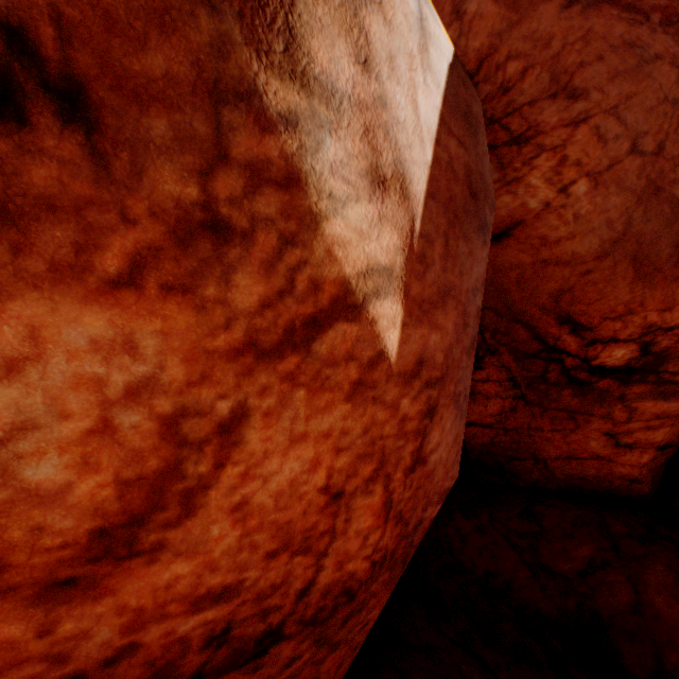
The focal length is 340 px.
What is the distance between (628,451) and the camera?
6555mm

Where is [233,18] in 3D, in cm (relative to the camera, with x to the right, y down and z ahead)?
(-46, -139, 147)

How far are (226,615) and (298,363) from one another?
1.95 m

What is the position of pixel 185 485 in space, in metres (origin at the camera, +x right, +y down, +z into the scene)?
(-0.91, 0.86, 2.00)

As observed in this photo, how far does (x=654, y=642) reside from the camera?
4.52 meters

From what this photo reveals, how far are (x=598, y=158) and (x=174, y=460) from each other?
22.8 ft

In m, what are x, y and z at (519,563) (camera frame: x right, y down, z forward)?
(3.14, 3.92, 5.93)

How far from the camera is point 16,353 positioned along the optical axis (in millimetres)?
1418

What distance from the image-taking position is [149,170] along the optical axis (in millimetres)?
1470

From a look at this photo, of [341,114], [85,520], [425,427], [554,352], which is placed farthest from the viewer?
[554,352]

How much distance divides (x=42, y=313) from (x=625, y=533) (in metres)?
8.56

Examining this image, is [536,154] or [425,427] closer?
[425,427]

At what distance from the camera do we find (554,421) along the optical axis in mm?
7047

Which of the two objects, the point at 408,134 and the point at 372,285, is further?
the point at 408,134

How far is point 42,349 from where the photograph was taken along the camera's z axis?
146 centimetres

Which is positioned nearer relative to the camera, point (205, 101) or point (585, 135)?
point (205, 101)

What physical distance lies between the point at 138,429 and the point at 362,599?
2815mm

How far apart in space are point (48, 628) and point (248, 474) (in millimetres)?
1245

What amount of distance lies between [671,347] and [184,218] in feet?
24.9

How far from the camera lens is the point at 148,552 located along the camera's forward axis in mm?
1999

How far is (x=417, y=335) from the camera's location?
290 cm

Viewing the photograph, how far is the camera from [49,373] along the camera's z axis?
58.9 inches

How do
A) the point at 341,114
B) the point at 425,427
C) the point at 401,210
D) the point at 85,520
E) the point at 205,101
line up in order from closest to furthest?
1. the point at 205,101
2. the point at 85,520
3. the point at 341,114
4. the point at 401,210
5. the point at 425,427
